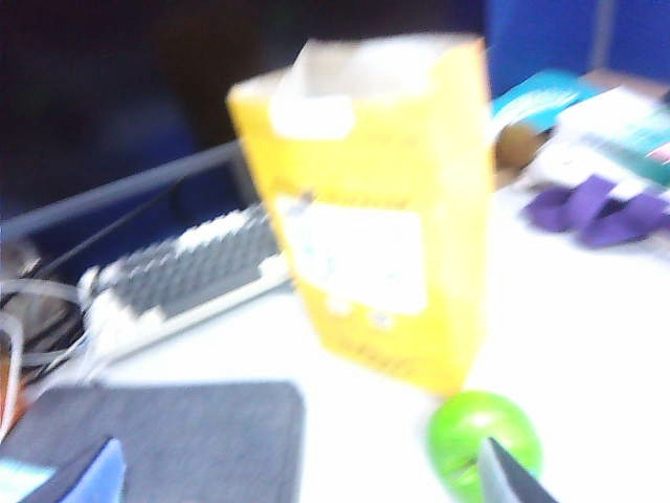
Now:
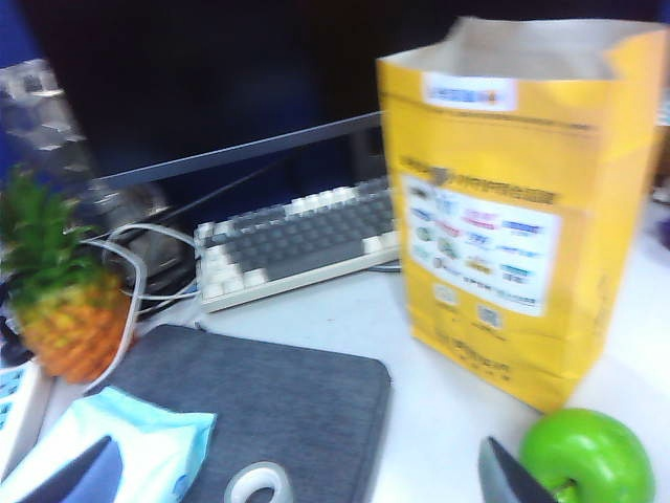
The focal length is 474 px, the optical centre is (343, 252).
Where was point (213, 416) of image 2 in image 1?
hidden
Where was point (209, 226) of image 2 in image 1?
[94, 273]
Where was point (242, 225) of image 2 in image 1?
[130, 267]
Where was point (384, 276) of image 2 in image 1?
[285, 295]
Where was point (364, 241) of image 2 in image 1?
[260, 264]
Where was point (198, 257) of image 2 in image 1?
[86, 307]
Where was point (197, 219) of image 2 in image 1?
[79, 267]
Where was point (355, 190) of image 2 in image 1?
[245, 213]
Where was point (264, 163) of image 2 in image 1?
[145, 200]
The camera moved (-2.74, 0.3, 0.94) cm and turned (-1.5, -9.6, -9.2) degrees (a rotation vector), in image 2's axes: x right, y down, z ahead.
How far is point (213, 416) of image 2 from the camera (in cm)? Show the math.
Match in image 1: hidden, so can't triangulate
Depth by eye ≈ 39.5 cm
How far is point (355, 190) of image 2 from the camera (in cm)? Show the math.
Match in image 1: (245, 213)
Lens distortion: small
With the camera's turn undone = (245, 213) rotated by (1.5, 9.6, 9.2) degrees = (334, 193)
Disparity in x = 334 - 355 = -21 px
Pixels from centre = 334 - 343 = -9 px
Depth = (focal length × move right - pixels from centre × move ahead) / disparity = (474 × (-2.74) - (-9) × 0.94) / (-21) = (-1298.76 - (-8.46)) / (-21) = -1290.3 / (-21) = 61.4 cm
